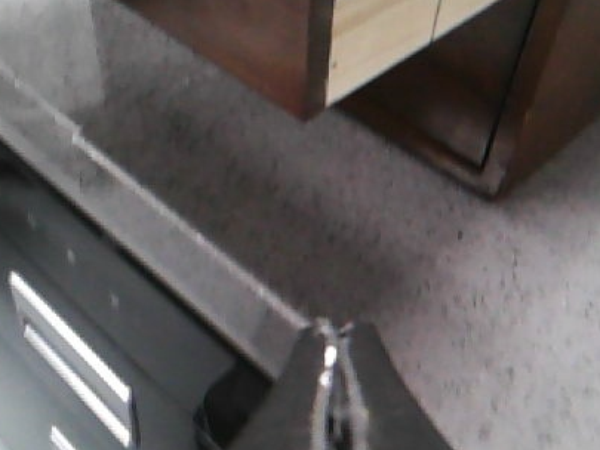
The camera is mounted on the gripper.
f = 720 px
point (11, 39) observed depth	0.42 metres.
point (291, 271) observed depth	0.31 metres.
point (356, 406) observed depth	0.09 metres.
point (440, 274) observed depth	0.32 metres.
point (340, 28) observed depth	0.19 metres.
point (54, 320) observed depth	0.61 metres.
